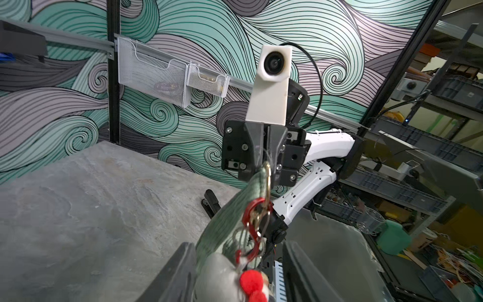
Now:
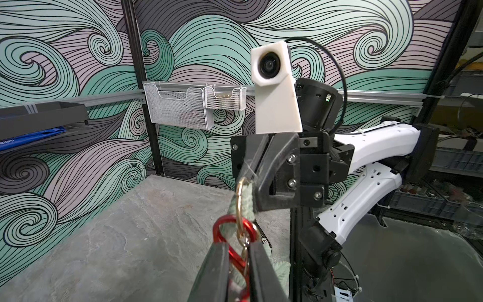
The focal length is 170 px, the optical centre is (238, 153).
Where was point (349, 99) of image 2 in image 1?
[311, 113]
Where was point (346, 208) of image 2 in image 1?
[294, 196]
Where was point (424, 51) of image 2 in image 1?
[366, 92]
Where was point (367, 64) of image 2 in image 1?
[329, 89]
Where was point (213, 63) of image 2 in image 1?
[202, 42]
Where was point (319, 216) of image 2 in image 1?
[274, 202]
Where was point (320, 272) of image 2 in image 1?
[268, 247]
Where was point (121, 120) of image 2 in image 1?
[79, 70]
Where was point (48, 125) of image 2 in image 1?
out of view
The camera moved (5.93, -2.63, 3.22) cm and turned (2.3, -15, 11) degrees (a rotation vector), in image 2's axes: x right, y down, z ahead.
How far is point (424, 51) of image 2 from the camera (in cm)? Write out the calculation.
In image 1: (366, 92)
Lens distortion: small, but non-square pixels can throw off triangulation
Estimated depth ≈ 45.7 cm
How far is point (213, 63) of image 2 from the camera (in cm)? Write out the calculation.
In image 1: (202, 42)
Lens distortion: small, but non-square pixels can throw off triangulation
Estimated depth ≈ 64.2 cm
